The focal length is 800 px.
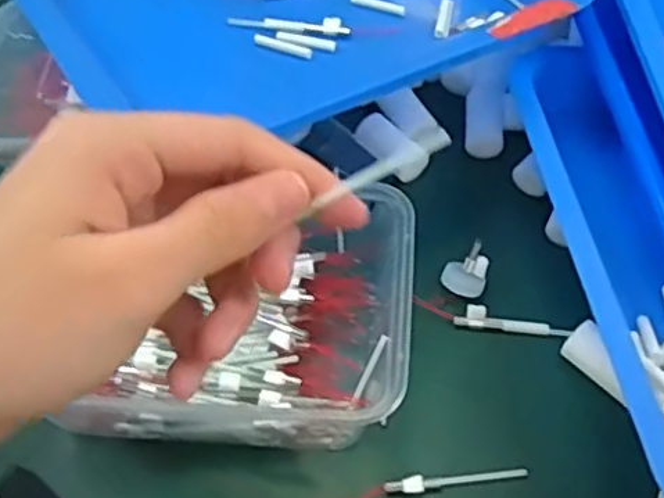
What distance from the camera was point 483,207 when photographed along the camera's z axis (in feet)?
1.413

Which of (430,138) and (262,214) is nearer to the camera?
(262,214)

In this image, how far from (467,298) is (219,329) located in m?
0.192

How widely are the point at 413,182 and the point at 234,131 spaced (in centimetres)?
23.2

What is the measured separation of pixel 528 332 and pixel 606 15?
166 mm

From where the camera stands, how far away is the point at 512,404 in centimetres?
35.9

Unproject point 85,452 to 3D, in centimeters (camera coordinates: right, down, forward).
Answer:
(-10.4, 8.6, 34.2)

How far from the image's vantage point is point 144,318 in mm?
195

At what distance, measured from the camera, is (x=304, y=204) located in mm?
220

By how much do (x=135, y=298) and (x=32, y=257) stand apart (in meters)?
0.024

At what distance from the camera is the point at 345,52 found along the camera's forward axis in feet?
1.347

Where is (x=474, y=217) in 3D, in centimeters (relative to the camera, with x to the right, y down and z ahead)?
(7.6, -1.7, 42.7)

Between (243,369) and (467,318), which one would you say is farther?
(467,318)

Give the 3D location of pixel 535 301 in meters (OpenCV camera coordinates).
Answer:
(0.099, 0.026, 0.385)

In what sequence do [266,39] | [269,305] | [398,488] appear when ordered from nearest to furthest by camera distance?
[398,488], [269,305], [266,39]

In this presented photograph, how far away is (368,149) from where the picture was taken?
44.7 cm

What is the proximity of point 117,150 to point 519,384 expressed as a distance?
0.755 ft

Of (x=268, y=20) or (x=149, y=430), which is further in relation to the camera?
(x=268, y=20)

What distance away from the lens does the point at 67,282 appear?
0.182 m

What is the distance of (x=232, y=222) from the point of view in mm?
206

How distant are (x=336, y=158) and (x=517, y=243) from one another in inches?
4.35

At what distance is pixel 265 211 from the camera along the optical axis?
0.694ft

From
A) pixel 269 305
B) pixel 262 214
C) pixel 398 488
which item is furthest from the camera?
pixel 269 305
